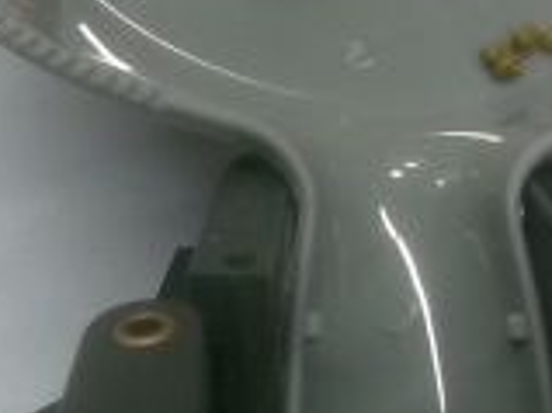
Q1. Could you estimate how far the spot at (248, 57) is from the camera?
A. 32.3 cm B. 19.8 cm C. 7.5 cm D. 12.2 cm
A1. D

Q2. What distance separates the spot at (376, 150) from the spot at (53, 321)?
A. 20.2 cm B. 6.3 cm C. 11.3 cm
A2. B

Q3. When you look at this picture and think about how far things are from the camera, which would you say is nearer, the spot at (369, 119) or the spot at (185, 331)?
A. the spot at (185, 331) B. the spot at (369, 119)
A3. A

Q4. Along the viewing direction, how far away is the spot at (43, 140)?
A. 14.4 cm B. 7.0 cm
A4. A

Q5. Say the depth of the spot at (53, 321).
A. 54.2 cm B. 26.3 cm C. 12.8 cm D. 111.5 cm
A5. C

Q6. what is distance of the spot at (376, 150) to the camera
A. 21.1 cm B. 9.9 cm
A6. B

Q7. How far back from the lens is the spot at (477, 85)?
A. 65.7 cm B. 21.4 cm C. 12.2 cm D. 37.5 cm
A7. C

